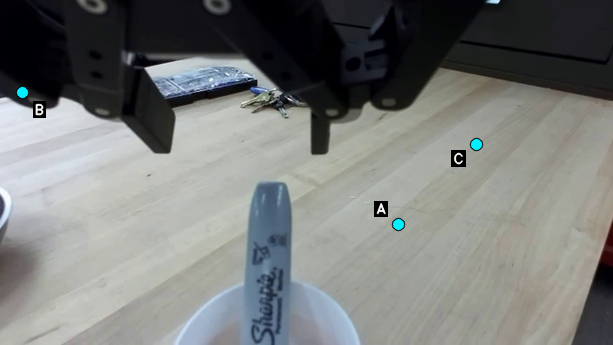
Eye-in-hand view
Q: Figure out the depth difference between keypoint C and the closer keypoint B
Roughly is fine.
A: Approx. 34 cm
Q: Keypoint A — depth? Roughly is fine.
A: Approx. 32 cm
